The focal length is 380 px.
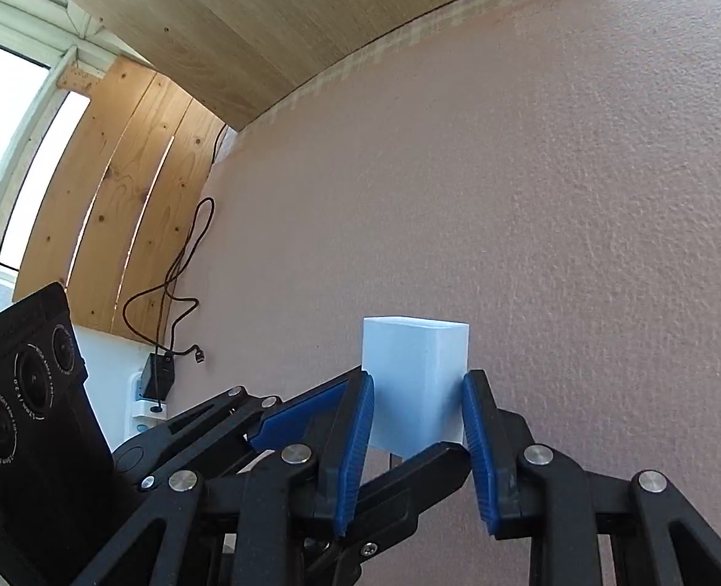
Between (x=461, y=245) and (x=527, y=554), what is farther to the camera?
(x=461, y=245)

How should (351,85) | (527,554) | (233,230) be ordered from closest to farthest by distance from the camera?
(527,554)
(351,85)
(233,230)

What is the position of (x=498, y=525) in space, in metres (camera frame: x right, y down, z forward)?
(0.026, 0.047, 0.063)

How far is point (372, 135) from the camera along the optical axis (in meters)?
0.298

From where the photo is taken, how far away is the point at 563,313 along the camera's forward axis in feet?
0.511

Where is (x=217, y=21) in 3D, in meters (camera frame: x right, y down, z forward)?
(-0.195, -0.334, 0.366)

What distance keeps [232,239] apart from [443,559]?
39.6cm

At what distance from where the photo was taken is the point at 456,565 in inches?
6.15

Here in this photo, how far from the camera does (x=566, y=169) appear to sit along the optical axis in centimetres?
16.9

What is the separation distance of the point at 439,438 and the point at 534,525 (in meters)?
0.052

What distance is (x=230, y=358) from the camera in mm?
371

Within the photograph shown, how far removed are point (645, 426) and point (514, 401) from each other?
0.063 meters

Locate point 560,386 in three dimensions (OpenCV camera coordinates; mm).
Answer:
(87, 42, 149)

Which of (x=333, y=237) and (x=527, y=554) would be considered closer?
(x=527, y=554)

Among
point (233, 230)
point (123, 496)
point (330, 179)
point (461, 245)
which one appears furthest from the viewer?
point (233, 230)

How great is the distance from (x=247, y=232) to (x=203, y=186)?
0.901 ft

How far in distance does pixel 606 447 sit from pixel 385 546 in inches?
4.11

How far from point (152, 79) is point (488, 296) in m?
0.690

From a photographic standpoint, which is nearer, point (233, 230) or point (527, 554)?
point (527, 554)

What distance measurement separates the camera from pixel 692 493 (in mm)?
92

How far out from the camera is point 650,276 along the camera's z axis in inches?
5.06

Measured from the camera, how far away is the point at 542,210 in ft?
0.574

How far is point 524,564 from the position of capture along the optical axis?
5.23 inches
